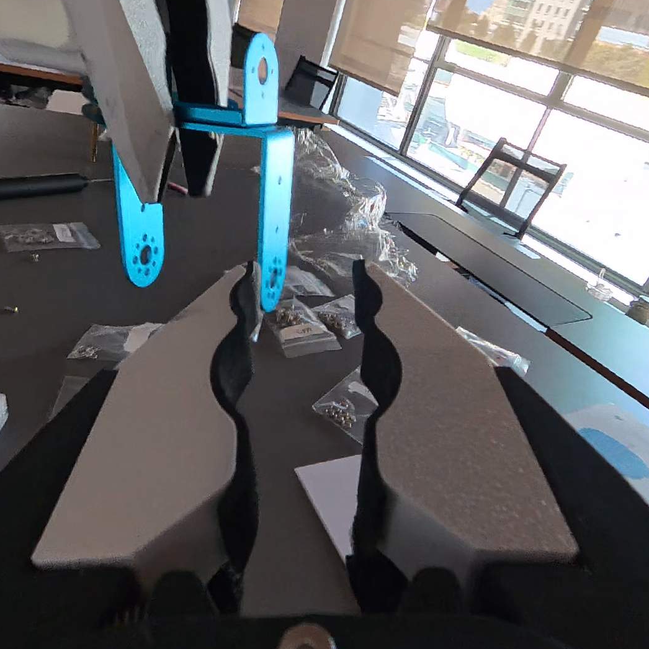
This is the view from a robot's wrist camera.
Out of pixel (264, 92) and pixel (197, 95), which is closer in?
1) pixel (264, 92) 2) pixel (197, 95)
1)
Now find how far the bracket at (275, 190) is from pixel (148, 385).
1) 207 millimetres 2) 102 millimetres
2)
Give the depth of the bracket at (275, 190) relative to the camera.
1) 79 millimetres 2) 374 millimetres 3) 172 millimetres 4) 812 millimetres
3)
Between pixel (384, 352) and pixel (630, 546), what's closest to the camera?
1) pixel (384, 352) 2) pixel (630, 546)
2)
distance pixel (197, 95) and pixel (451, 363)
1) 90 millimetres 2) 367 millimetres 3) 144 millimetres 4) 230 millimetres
3)
